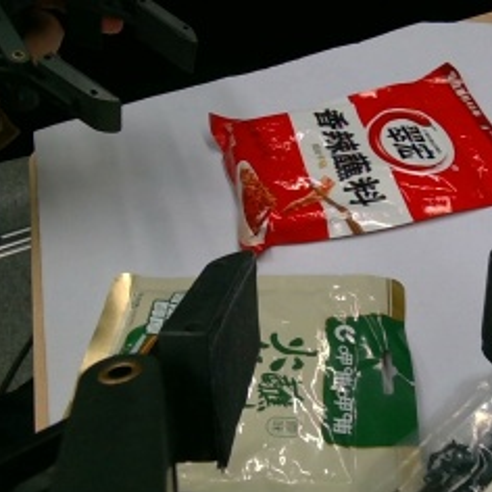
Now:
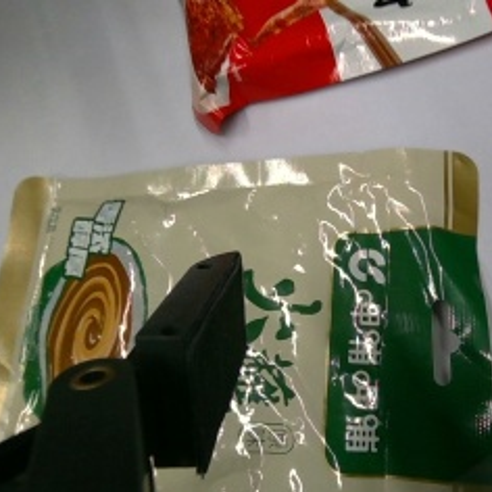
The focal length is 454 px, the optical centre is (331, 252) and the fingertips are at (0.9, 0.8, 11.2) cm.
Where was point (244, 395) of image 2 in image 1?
[272, 400]
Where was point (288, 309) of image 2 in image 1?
[299, 354]
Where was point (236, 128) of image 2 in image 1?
[265, 257]
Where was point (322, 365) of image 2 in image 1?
[318, 385]
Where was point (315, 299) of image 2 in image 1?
[315, 349]
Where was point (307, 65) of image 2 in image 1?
[311, 228]
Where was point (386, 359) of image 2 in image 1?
[357, 382]
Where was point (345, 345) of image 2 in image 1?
[332, 374]
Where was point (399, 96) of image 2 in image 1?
[361, 250]
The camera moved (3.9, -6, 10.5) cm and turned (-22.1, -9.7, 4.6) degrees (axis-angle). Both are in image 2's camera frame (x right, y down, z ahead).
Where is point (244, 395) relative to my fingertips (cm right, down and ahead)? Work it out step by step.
Same point in image 1: (272, 400)
Lens distortion: small
With the camera's turn undone = (272, 400) rotated by (22.1, 9.7, -4.6) degrees = (356, 220)
Shift in y = 220 - 395 = -175 px
Pixels from centre = 220 - 252 = -32 px
Depth = (focal length * move down - pixels from centre * move ahead) / shift = (454 * (-6) - (-32) * 10.5) / (-175) = (-2724 - (-336)) / (-175) = -2388 / (-175) = 13.6 cm
Right of the camera = (x - centre x) * depth / focal length = (244 - 331) * 13.6 / 454 = -2.6 cm
Down from the camera = (y - centre y) * depth / focal length = (395 - 252) * 13.6 / 454 = 4.3 cm
Offset = (right, down, depth) - fingertips = (-2.6, 4.3, 13.6) - (0.9, 0.8, 11.2) = (-3.5, 3.5, 2.4) cm
Between the fingers? no
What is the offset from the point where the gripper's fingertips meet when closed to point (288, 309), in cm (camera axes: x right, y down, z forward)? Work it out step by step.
Same point in image 1: (299, 354)
Lens distortion: small
With the camera's turn undone = (299, 354) rotated by (22.1, 9.7, -4.6) degrees = (378, 175)
Shift in y = 175 - 309 = -134 px
Pixels from centre = 175 - 252 = -77 px
Depth = (focal length * move down - pixels from centre * move ahead) / shift = (454 * (-6) - (-77) * 10.5) / (-134) = (-2724 - (-808.5)) / (-134) = -1915.5 / (-134) = 14.3 cm
Right of the camera = (x - centre x) * depth / focal length = (288 - 331) * 14.3 / 454 = -1.4 cm
Down from the camera = (y - centre y) * depth / focal length = (309 - 252) * 14.3 / 454 = 1.8 cm
Offset = (right, down, depth) - fingertips = (-1.4, 1.8, 14.3) - (0.9, 0.8, 11.2) = (-2.3, 1.0, 3.1) cm
Between the fingers? no
